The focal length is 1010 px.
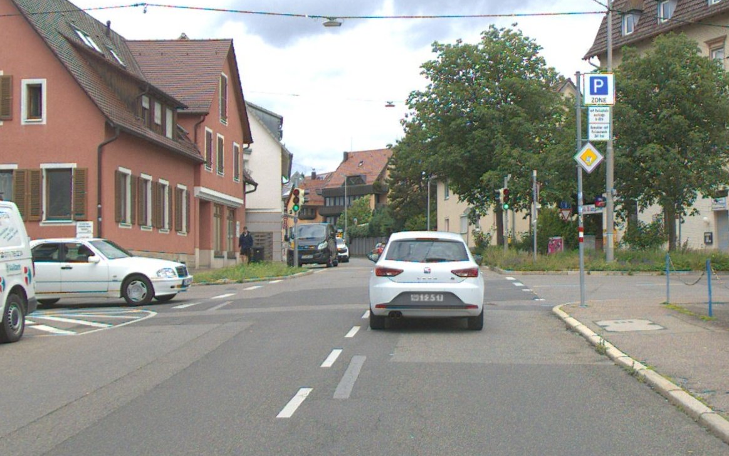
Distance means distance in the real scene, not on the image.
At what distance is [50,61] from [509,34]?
76.2 feet

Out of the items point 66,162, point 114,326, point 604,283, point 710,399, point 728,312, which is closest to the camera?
point 710,399

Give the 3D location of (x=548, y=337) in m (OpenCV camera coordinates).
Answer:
(2.62, 1.49, 14.29)

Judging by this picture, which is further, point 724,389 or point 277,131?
point 277,131

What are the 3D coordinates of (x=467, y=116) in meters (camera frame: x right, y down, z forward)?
(4.85, -4.97, 47.14)

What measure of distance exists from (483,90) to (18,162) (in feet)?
71.7

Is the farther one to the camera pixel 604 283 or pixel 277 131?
pixel 277 131

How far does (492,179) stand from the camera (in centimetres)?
4329

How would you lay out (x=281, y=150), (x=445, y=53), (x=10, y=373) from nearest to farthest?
1. (x=10, y=373)
2. (x=445, y=53)
3. (x=281, y=150)

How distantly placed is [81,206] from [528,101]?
25.0 metres

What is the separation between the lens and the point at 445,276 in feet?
47.1

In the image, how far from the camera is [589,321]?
16.0 meters

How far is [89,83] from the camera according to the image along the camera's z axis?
32241mm

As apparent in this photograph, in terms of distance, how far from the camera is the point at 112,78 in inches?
1360

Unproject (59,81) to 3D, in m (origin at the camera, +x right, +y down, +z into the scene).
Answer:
(-9.19, -4.22, 31.70)

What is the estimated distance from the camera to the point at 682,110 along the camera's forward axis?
118ft

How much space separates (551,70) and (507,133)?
3.65 metres

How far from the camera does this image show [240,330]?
15.8m

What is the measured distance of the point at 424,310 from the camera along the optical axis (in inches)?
563

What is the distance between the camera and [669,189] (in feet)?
116

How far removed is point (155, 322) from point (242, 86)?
2993 cm

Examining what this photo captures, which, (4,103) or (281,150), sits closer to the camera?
(4,103)

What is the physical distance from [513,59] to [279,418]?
3944 cm
